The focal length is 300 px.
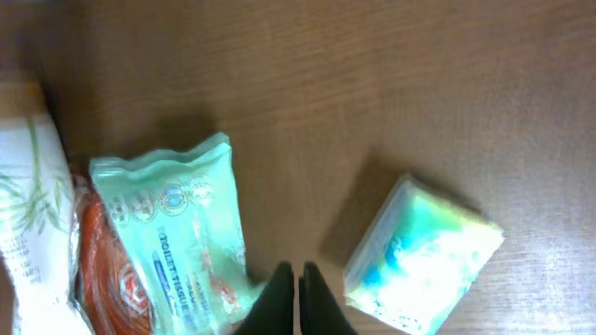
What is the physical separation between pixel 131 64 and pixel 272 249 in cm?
14.7

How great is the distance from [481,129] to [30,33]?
28.3 cm

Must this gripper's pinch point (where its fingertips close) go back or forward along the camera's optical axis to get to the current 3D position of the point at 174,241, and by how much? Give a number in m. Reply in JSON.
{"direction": "forward", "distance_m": 0.058}

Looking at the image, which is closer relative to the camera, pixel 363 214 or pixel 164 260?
pixel 164 260

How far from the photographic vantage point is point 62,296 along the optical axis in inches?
7.35

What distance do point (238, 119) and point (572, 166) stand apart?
18.6 centimetres

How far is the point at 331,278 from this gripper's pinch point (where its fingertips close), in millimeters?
110

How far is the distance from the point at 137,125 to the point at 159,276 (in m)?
0.099

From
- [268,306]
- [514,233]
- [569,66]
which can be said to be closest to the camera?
[268,306]

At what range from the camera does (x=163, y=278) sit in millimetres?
154

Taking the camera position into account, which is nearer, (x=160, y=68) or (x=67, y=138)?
(x=160, y=68)

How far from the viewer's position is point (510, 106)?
159 mm

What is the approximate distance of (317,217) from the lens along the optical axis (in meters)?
0.188

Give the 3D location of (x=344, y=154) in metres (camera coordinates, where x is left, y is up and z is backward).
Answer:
(-0.029, 0.007, -0.178)

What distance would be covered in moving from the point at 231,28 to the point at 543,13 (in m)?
0.162

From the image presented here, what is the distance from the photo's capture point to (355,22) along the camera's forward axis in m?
0.163

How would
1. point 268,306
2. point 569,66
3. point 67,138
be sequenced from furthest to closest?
point 67,138 > point 569,66 > point 268,306

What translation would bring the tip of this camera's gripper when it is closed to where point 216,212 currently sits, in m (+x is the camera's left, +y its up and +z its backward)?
(0.044, 0.009, -0.074)

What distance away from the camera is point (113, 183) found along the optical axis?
161mm

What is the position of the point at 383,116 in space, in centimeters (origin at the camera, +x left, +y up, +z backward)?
(-4.9, 2.8, -17.0)

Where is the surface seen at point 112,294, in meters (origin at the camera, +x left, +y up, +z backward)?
(0.118, -0.083, -0.194)

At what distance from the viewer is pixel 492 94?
15.9cm

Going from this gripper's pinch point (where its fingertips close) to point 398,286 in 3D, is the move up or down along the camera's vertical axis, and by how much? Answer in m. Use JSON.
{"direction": "down", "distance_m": 0.027}

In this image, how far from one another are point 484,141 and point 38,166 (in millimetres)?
257

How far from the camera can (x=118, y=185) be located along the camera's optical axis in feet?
0.522

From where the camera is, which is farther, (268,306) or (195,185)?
(195,185)

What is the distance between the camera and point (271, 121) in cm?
18.1
